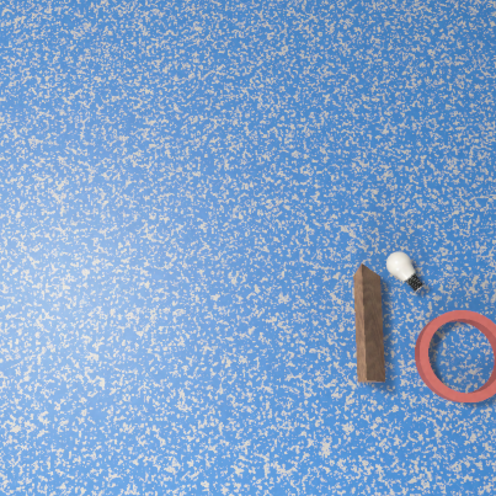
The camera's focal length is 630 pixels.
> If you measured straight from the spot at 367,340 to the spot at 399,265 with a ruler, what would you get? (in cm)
9.9
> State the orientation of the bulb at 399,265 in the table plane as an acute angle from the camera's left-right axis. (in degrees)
53
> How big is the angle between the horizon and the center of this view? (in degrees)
76
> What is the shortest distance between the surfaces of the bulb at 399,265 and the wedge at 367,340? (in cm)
1.1
